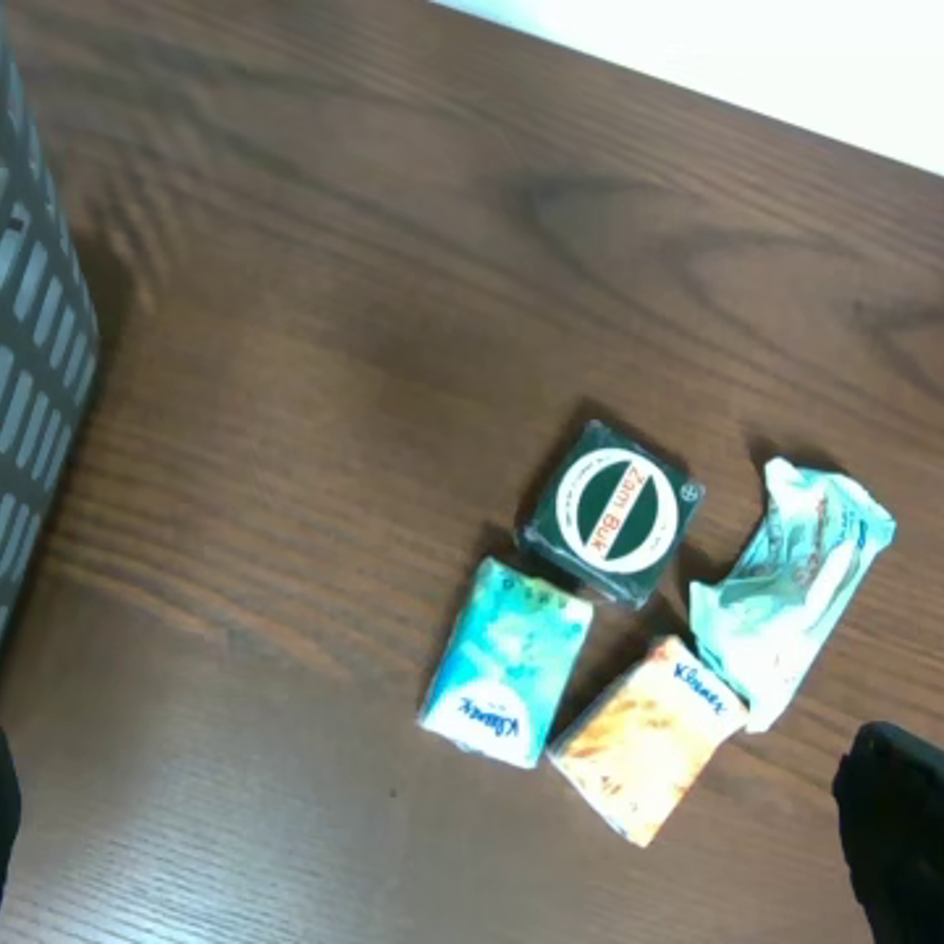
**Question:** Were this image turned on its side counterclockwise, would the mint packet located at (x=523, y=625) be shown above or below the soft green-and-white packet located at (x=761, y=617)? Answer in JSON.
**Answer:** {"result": "below"}

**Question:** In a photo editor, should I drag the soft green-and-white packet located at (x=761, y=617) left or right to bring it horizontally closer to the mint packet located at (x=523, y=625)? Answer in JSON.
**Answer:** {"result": "left"}

